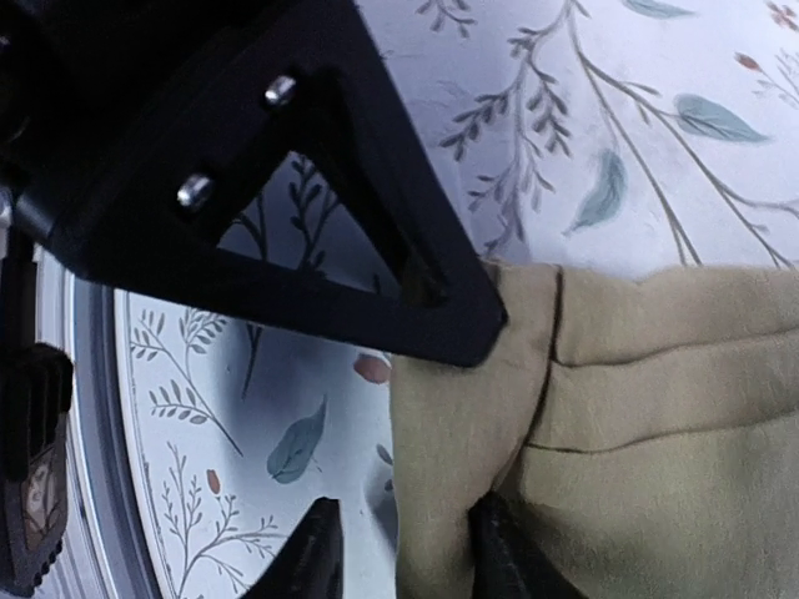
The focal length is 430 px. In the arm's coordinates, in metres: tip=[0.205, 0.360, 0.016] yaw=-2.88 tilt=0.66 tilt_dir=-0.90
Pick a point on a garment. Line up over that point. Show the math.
Garment: at (628, 412)
Where the gripper would land: (407, 513)
Gap right in the image ≈ 0.052 m
Gap up in the image ≈ 0.023 m
Image right, in the arm's axes = (cos(yaw), sin(yaw)) = (cos(-2.88), sin(-2.88)) = (-0.966, -0.259)
Image up, in the arm's axes = (-sin(yaw), cos(yaw)) = (0.259, -0.966)
Move = gap right × image right + gap up × image up = 0.052 × (-0.966, -0.259) + 0.023 × (0.259, -0.966) = (-0.044, -0.036) m
New position = tip + move = (0.205, 0.360) + (-0.044, -0.036) = (0.161, 0.324) m
Distance to move = √((-0.044)² + (-0.036)²) = 0.057 m
Lined up before moving (within 0.02 m)? 0.057 ≥ 0.02, so no
